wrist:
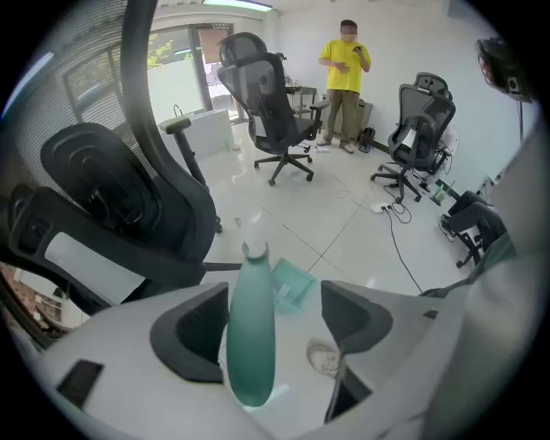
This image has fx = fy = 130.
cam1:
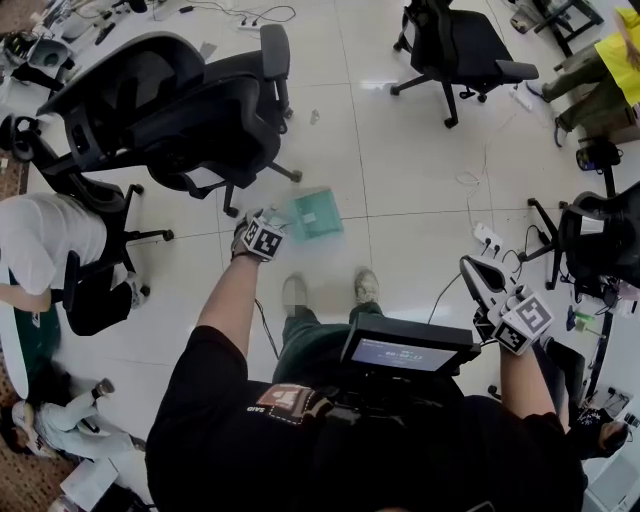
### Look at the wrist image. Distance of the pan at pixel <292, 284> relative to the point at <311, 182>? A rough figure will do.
1.3 m

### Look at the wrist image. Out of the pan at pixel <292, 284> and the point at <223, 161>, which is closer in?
the pan at pixel <292, 284>

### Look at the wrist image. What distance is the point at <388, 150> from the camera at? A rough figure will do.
2.5 m

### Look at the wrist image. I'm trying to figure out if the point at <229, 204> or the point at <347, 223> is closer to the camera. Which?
the point at <347, 223>

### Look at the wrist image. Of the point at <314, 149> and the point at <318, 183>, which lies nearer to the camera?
the point at <318, 183>

